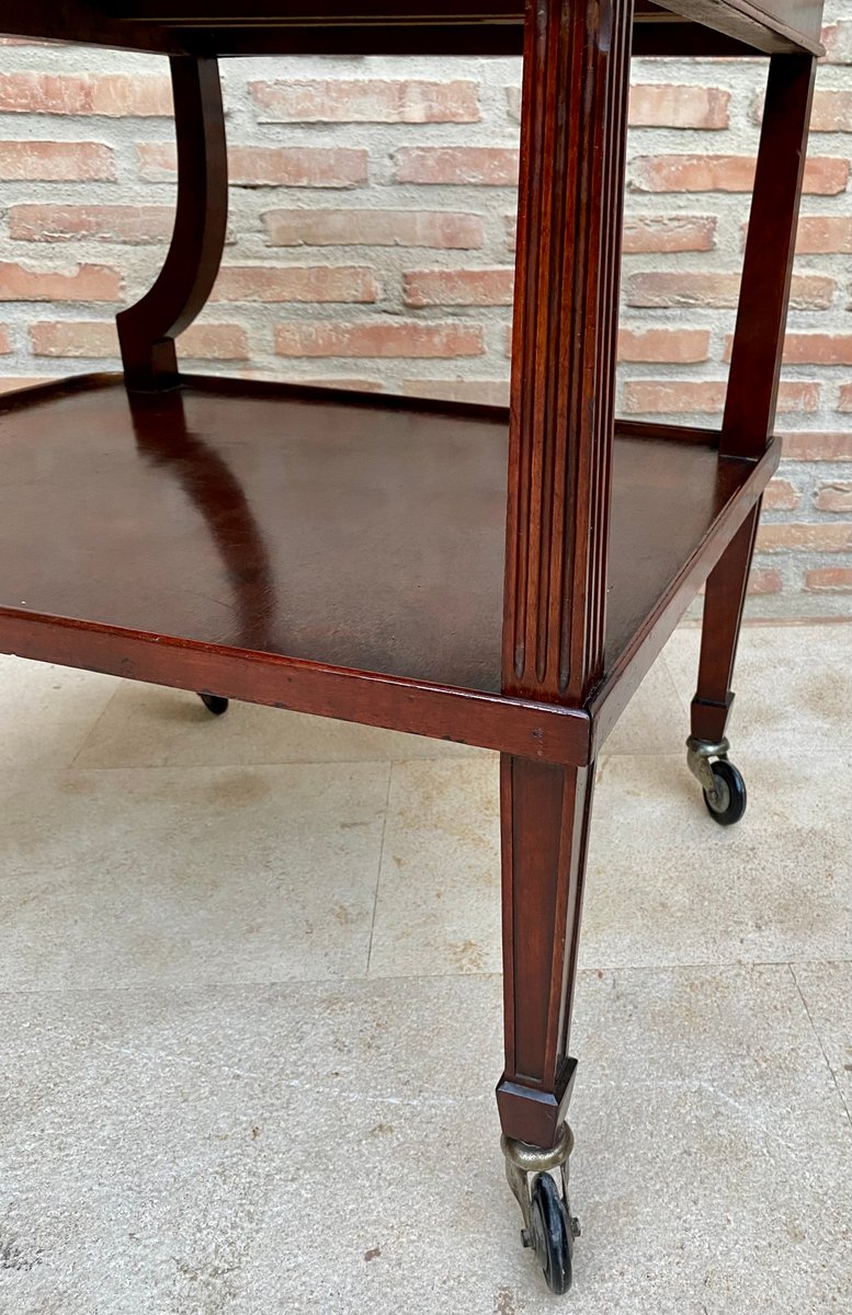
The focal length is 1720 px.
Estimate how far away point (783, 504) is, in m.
1.670
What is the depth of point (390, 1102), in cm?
109.8
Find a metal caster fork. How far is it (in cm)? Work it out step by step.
Pixel: (545, 1204)
Edge pixels: (534, 1146), (560, 1293)
Span in the image = √((560 − 534)² + (1293 − 1146)²) = 149 px
True span ≈ 8.6 cm
Depth = focal length × true span ÷ span in the image = 1720 × 8.6 ÷ 149 = 99.3 cm
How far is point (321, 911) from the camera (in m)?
1.262
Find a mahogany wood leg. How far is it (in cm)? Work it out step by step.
Pixel: (541, 939)
Edge pixels: (533, 1144), (545, 765)
Span in the image = √((545 − 533)² + (1144 − 765)²) = 379 px
True span ≈ 21.0 cm
Depth = focal length × true span ÷ span in the image = 1720 × 21.0 ÷ 379 = 95.3 cm
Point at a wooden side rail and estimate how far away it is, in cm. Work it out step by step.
Pixel: (186, 236)
Edge pixels: (150, 390), (216, 61)
Span in the image = √((216 − 150)² + (390 − 61)²) = 336 px
True span ≈ 26.0 cm
Depth = focal length × true span ÷ span in the image = 1720 × 26.0 ÷ 336 = 133.1 cm
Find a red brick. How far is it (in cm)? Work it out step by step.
Pixel: (269, 166)
Edge pixels: (139, 160), (365, 169)
Span in the image = √((365 − 139)² + (169 − 160)²) = 226 px
True span ≈ 20.3 cm
Depth = focal length × true span ÷ span in the image = 1720 × 20.3 ÷ 226 = 154.5 cm
